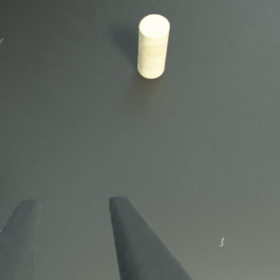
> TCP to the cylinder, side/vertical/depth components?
Approximately 6.3cm to the right, 0.8cm up and 22.8cm forward.
